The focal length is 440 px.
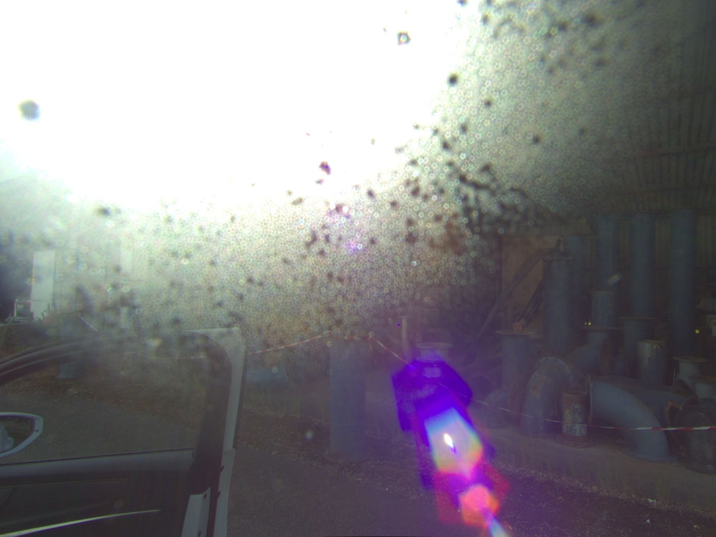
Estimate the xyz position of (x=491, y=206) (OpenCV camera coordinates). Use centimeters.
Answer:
(475, -215, 1555)

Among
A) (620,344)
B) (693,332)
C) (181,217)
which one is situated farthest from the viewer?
(181,217)

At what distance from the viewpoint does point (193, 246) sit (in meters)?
11.9

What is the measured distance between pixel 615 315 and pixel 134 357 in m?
7.45

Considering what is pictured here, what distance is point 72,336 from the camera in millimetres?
7171

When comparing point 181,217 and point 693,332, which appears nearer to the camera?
point 693,332

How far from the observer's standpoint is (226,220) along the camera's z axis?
68.2 ft

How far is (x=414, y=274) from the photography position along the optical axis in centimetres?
2057

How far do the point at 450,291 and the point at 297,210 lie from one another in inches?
303

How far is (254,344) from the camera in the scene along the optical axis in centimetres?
682

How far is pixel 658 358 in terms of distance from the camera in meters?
5.26

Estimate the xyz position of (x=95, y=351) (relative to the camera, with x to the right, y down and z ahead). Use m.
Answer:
(-5.07, 1.53, 8.67)

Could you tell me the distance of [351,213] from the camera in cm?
1876

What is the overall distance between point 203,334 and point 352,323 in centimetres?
276

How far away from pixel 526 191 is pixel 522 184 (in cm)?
64

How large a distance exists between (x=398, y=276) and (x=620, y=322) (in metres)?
13.4

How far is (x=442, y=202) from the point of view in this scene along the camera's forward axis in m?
16.0

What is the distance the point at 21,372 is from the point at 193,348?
262cm

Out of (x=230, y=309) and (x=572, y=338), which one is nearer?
(x=572, y=338)

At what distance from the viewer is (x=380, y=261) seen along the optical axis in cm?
2176

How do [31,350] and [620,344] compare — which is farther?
[31,350]

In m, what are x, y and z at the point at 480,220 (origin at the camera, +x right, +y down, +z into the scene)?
(5.10, -1.92, 18.07)

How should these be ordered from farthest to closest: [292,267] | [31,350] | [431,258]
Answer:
[431,258]
[292,267]
[31,350]
